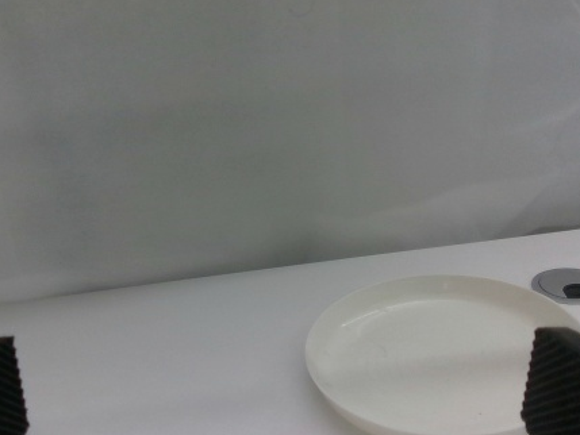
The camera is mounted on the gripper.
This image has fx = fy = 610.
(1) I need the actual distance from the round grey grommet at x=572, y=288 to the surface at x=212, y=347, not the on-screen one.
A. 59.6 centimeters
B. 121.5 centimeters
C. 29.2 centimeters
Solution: C
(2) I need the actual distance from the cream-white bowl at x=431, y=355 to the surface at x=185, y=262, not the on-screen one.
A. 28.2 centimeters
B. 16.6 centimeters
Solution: A
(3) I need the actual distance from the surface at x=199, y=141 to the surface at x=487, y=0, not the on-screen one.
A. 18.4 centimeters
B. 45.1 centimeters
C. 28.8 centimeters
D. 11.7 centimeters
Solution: C
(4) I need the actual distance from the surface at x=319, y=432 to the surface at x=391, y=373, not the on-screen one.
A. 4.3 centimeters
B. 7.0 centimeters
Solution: B
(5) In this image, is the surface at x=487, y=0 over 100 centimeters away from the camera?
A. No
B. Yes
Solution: A
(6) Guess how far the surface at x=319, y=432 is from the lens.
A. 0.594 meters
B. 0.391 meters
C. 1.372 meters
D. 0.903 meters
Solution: B
